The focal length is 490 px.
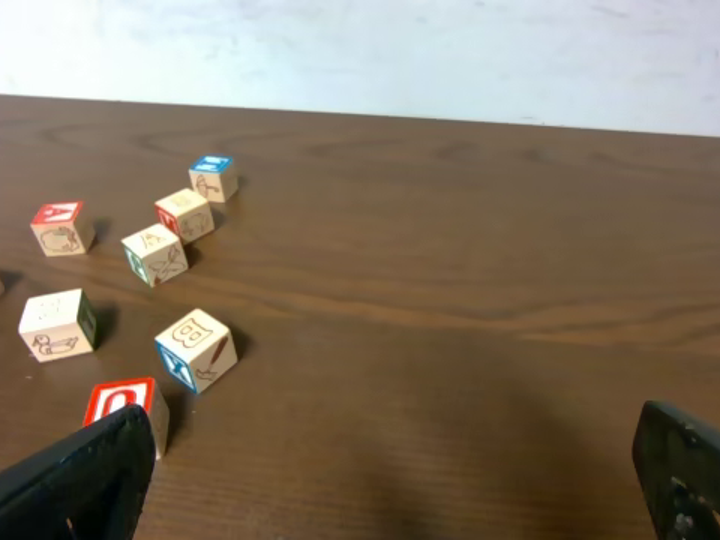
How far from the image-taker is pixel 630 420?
0.858ft

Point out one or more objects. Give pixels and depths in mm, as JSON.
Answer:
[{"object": "blue-faced cube", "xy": [212, 179], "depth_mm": 420}, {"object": "red-outlined letter block", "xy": [122, 392], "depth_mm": 249}, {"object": "blue-edged block", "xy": [195, 348], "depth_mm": 270}]

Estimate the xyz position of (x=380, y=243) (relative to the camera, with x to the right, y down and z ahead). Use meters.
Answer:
(0.017, -0.021, 0.389)

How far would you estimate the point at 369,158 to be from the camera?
0.499 m

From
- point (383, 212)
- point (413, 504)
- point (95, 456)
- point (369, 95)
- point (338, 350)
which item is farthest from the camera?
point (369, 95)

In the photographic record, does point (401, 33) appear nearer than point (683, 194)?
No

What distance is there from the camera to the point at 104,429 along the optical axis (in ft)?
0.274

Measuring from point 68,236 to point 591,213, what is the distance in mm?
425

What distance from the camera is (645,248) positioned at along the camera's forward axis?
38.0cm

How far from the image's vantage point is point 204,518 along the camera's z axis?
22.9 cm

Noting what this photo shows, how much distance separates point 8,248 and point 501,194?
41.3cm

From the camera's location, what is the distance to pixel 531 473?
0.790ft

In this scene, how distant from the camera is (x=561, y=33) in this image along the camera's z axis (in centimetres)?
48.8

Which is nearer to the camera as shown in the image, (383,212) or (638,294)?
(638,294)

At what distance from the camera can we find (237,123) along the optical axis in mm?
564

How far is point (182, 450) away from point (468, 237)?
25.7cm

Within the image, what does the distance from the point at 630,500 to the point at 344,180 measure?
340 mm

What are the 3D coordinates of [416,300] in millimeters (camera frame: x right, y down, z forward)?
(40, 21, 339)
